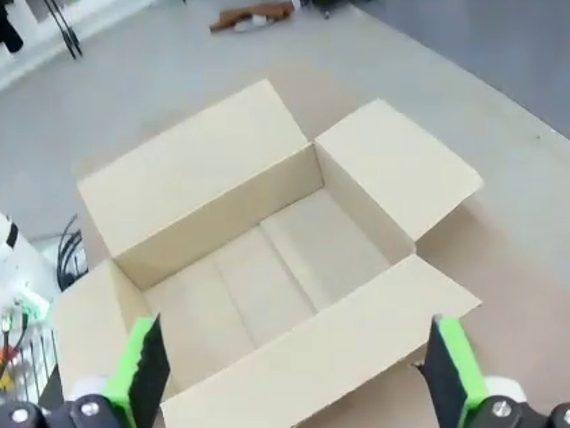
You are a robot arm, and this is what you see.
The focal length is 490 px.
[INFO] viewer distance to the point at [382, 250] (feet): 2.2
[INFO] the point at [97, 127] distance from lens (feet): 9.2
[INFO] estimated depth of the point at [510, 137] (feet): 6.3
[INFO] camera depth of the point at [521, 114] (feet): 6.5
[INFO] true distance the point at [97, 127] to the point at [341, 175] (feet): 8.2
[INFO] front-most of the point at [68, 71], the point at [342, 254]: point at [342, 254]
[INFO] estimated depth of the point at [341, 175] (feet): 2.3
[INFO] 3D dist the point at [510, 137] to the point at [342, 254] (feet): 5.1
